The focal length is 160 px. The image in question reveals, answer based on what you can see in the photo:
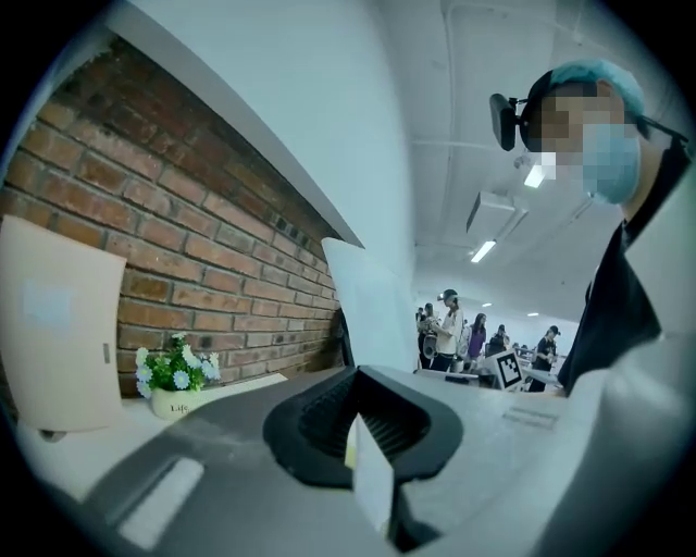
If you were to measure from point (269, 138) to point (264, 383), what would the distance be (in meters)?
0.737

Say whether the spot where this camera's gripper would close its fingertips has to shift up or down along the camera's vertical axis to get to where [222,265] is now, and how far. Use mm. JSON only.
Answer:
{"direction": "up", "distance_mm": 97}

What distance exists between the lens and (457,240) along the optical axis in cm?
331.8

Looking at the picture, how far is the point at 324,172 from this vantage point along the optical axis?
446 mm

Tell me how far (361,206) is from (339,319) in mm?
700

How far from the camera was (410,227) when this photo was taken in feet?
7.702

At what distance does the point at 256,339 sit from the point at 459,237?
3.971m

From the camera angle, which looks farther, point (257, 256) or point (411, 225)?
point (411, 225)

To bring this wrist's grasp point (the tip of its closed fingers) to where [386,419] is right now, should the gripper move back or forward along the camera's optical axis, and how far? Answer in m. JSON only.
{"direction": "back", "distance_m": 0.033}

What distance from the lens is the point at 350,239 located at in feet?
2.688

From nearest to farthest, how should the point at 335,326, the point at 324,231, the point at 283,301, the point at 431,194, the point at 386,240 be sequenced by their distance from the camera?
the point at 283,301 < the point at 324,231 < the point at 335,326 < the point at 386,240 < the point at 431,194

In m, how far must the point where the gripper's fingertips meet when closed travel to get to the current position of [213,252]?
0.449

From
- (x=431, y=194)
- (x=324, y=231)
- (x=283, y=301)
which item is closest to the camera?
(x=283, y=301)

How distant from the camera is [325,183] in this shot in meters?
0.463

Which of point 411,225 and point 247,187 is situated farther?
point 411,225

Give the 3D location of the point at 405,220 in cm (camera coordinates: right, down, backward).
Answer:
(62.2, -73.1, -181.4)

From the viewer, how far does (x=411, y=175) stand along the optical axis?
1.779m

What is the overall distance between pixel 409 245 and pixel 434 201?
2.947ft

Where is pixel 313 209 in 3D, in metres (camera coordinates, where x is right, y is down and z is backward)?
(-0.164, -0.310, -0.654)

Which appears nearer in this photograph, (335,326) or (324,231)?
(324,231)

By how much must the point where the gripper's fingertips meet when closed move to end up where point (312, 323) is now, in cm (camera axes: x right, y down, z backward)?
(-20.7, 15.6, -68.9)

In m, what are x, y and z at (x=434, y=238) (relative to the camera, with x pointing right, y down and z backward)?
(1.917, -1.015, -3.528)

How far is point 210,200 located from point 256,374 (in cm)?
58.0

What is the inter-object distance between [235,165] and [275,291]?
0.414m

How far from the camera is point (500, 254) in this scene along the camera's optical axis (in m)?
2.952

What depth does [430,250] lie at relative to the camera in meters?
3.872

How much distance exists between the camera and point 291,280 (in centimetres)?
62.5
